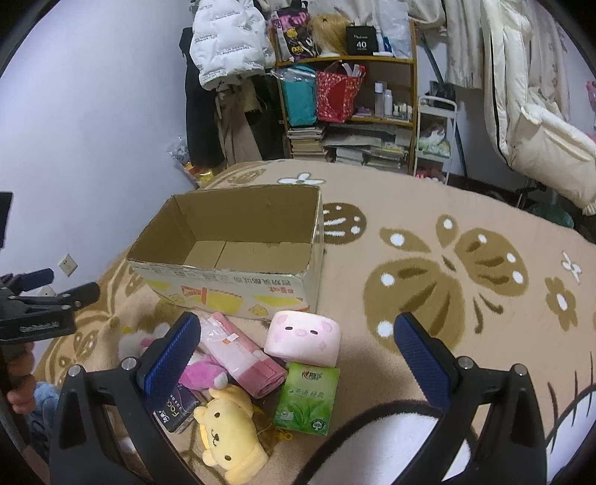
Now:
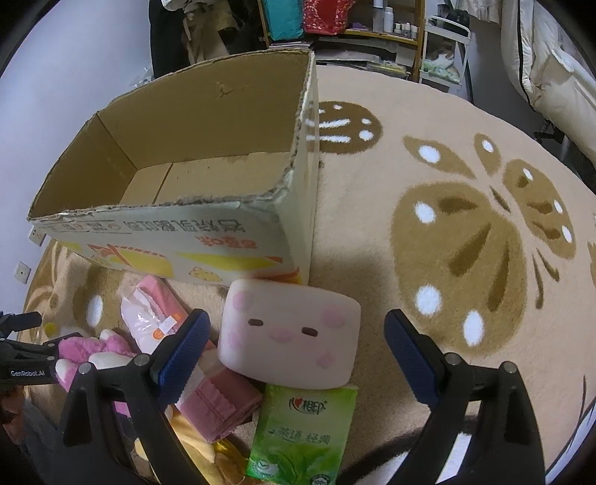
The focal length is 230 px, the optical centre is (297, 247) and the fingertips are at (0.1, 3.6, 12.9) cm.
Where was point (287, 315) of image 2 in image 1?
[304, 324]
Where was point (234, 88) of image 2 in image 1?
[275, 204]
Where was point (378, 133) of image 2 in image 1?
[364, 227]
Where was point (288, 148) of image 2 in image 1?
[305, 242]
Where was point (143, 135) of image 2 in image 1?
[208, 219]
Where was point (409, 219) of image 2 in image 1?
[376, 284]
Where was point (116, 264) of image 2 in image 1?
[192, 302]
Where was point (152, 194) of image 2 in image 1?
[214, 260]
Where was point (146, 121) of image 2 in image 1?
[213, 211]
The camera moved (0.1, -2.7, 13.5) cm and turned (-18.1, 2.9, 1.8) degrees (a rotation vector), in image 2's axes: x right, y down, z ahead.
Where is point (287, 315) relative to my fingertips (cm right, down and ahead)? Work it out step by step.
Match in image 1: (304, 324)
Lens distortion: small
With the camera's turn undone = (304, 324) rotated by (18.1, -2.9, -1.8) degrees = (293, 249)
Disparity in y = 249 − 315 = -66 px
Pixels from centre = 249 − 247 = 2 px
Depth = (focal length × move down − pixels from centre × move ahead) ÷ disparity = (230 × (-2.7) − 2 × 13.5) ÷ (-66) = (-621 − 27) ÷ (-66) = -648 ÷ (-66) = 9.8 cm
Right of the camera = (x − centre x) × depth ÷ focal length = (287 − 297) × 9.8 ÷ 230 = -0.4 cm
Down from the camera = (y − centre y) × depth ÷ focal length = (315 − 247) × 9.8 ÷ 230 = 2.9 cm
Offset = (right, down, depth) − fingertips = (-0.4, 2.9, 9.8) − (0.1, 3.6, 12.9) = (-0.5, -0.7, -3.1) cm
Between the fingers? maybe
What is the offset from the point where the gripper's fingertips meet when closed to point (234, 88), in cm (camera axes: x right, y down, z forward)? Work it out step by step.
Match in image 1: (275, 204)
Lens distortion: too large to triangulate
Depth ≈ 15.6 cm
Right of the camera ≈ -5.4 cm
Down from the camera ≈ -13.4 cm
Offset = (right, down, depth) − fingertips = (-5.4, -13.4, 15.6) − (0.1, 3.6, 12.9) = (-5.5, -17.0, 2.7) cm
Between the fingers? no
